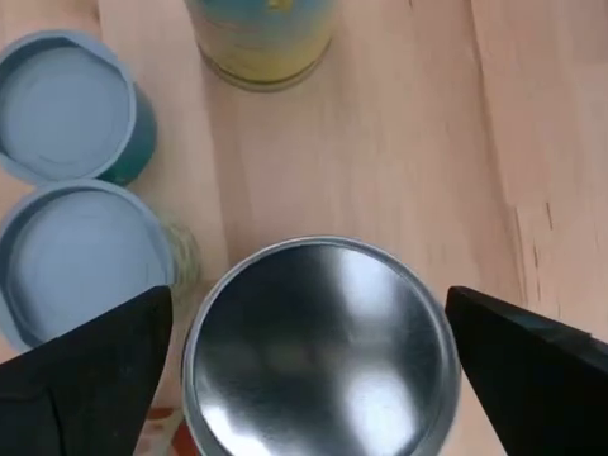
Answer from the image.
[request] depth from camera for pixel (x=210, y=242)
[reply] 192 millimetres
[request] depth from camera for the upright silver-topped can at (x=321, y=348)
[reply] 101 millimetres
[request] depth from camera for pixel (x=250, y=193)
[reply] 195 millimetres
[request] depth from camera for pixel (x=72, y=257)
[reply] 138 millimetres
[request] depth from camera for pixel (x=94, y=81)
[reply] 164 millimetres
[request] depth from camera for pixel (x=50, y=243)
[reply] 137 millimetres
